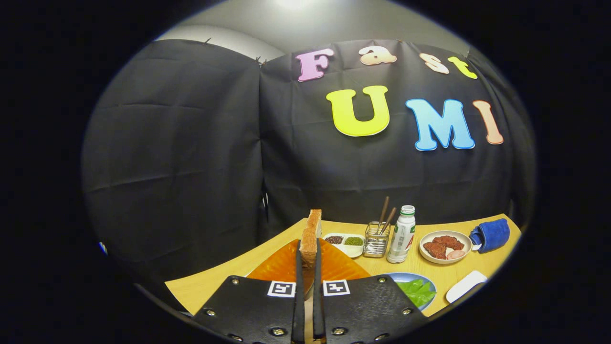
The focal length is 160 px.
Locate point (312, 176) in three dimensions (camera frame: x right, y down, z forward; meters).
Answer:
(0.012, -0.013, 0.780)

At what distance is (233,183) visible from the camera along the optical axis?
741mm

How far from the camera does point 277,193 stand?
89.5 cm

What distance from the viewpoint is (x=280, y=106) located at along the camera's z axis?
813 mm

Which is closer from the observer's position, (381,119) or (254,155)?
(381,119)

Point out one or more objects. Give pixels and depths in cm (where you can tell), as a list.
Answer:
- white bottle (402,235): 33.0 cm
- blue cloth (490,233)
- orange plate (279,267): 8.7 cm
- wooden table (219,280)
- blue dish (405,277): 25.2 cm

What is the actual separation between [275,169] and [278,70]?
758 millimetres

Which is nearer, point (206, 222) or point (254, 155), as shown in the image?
point (206, 222)

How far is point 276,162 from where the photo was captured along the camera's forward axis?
0.86 metres

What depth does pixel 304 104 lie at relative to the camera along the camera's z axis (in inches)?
29.89

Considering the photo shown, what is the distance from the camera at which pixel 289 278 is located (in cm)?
7.5

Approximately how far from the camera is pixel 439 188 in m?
0.54

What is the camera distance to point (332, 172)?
2.420 feet

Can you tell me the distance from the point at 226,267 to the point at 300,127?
784 mm

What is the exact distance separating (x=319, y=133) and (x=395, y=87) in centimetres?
49.4

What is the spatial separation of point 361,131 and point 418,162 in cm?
31.3

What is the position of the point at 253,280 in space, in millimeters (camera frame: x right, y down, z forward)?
(-31, 64, 64)
